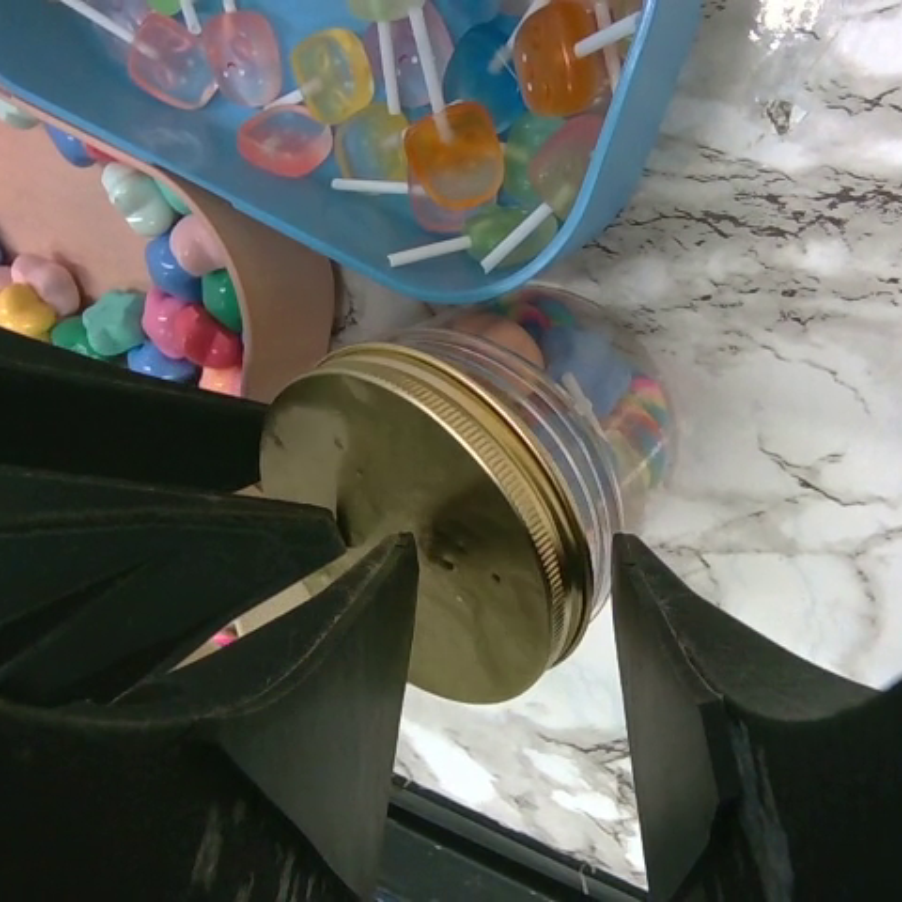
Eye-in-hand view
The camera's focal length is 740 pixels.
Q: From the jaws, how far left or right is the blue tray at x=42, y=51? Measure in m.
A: 0.126 to the left
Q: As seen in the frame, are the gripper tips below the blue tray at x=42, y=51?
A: yes
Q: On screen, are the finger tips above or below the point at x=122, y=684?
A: above
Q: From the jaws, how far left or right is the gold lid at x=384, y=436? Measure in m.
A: 0.024 to the left
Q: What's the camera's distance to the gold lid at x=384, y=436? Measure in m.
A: 0.142
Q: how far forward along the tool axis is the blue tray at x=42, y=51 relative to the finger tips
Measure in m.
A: 0.127
